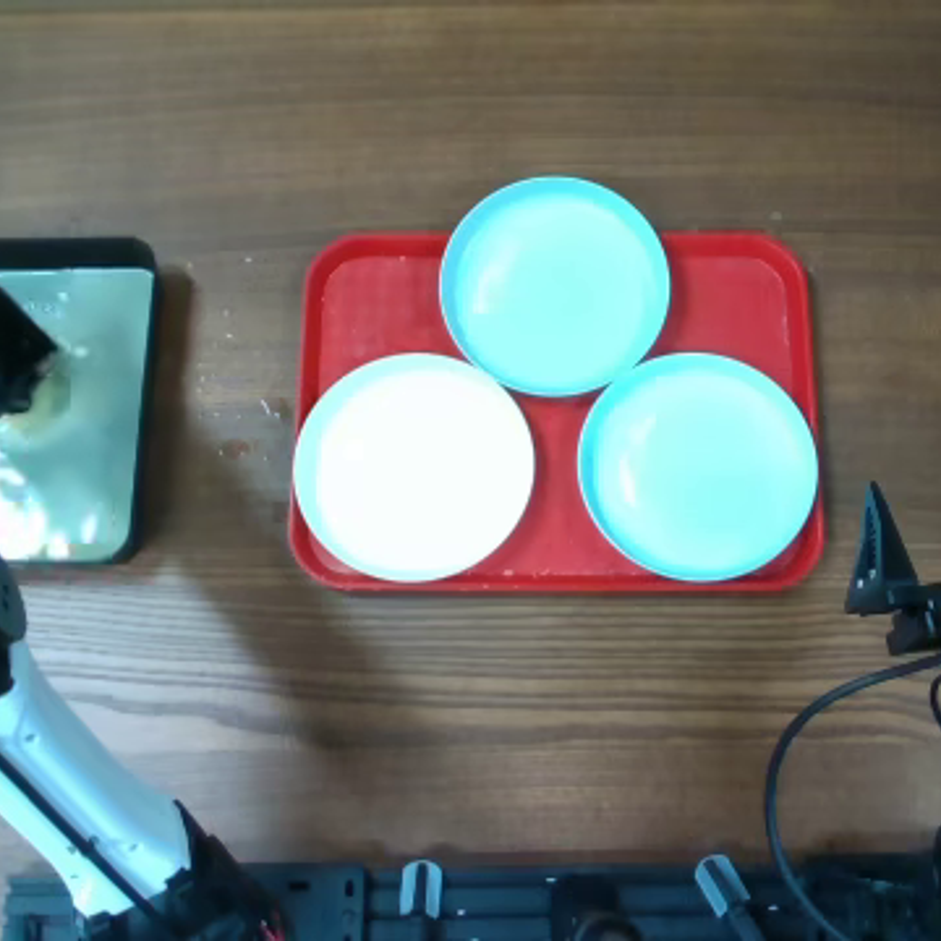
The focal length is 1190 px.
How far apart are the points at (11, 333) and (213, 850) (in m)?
0.403
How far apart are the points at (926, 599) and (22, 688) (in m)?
0.478
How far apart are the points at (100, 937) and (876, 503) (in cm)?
51.1
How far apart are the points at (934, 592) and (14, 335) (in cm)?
64.8
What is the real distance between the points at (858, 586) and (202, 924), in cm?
43.5
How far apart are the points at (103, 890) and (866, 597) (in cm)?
46.1
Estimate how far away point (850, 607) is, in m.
0.731
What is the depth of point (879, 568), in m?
0.692
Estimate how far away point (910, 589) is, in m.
0.678
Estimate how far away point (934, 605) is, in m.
0.676
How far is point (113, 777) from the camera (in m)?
0.648
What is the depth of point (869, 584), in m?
0.724
